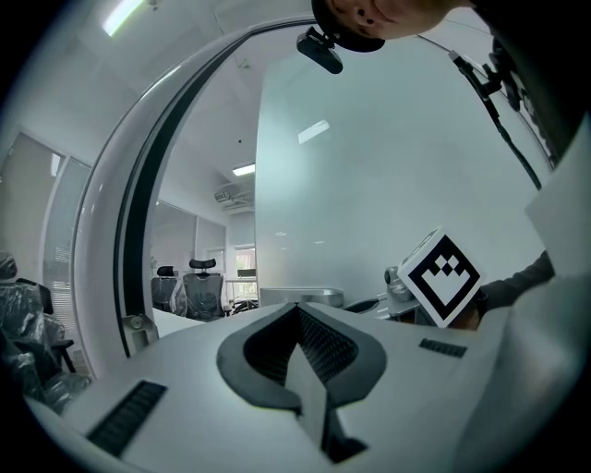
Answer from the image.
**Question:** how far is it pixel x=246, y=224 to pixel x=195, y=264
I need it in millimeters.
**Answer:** 3102

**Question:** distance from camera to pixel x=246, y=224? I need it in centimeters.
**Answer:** 463.5

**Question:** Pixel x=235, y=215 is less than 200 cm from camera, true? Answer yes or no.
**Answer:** no

